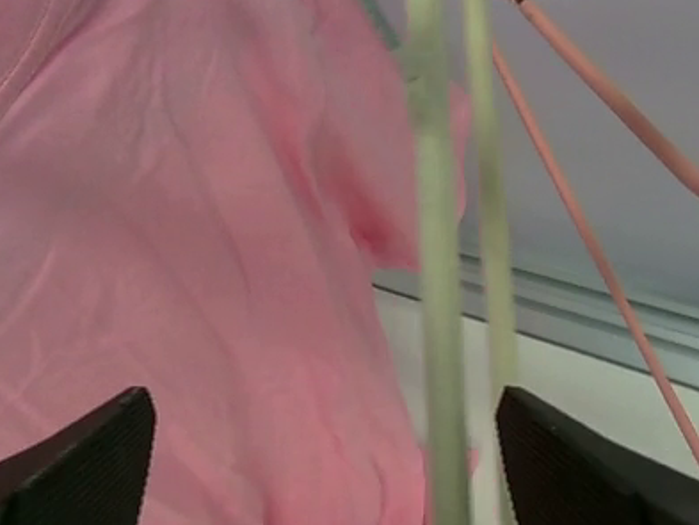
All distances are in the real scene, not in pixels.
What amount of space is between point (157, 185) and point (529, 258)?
40.9 cm

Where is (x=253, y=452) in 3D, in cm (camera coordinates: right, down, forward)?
(-5.6, 11.1, 39.9)

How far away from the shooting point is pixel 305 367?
0.398 m

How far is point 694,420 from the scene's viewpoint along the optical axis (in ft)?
1.641

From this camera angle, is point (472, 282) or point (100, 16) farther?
point (472, 282)

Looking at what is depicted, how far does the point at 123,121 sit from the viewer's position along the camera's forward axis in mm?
275

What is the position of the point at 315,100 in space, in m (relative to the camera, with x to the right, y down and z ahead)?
(-0.016, -0.073, 0.323)

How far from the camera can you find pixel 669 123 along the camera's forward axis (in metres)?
0.423

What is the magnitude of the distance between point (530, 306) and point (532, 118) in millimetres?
197

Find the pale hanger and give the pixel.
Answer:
[431, 237]

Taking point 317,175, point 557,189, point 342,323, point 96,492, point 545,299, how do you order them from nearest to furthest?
point 96,492
point 317,175
point 342,323
point 557,189
point 545,299

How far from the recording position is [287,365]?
1.289ft

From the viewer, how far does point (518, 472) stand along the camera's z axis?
138 millimetres

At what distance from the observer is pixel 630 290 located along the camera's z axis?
0.587 m

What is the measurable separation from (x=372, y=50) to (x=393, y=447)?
251mm

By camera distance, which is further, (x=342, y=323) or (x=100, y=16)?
(x=342, y=323)

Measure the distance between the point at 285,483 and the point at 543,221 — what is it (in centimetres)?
29.7

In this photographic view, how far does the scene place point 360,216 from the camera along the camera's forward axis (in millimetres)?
400
